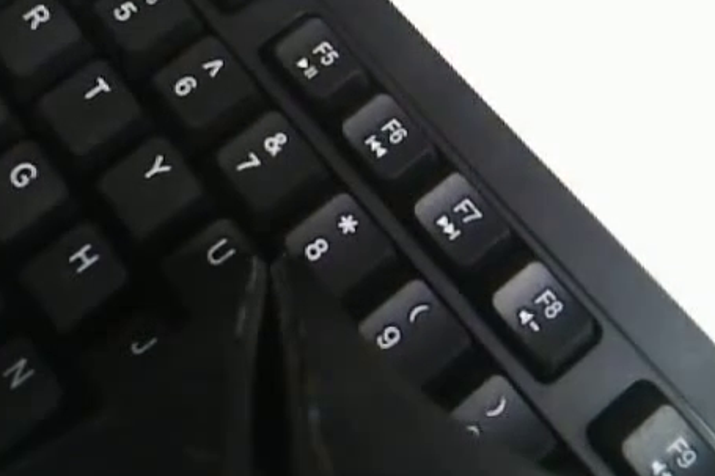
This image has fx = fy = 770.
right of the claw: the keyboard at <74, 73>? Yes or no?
No.
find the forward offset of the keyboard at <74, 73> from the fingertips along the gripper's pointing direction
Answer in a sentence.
The keyboard at <74, 73> lies ahead of the gripper tips, along the gripper axis, by 3.5 centimetres.
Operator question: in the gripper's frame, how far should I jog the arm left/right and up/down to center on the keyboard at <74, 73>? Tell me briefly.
It's 3.4 centimetres to the left and 3.6 centimetres up.
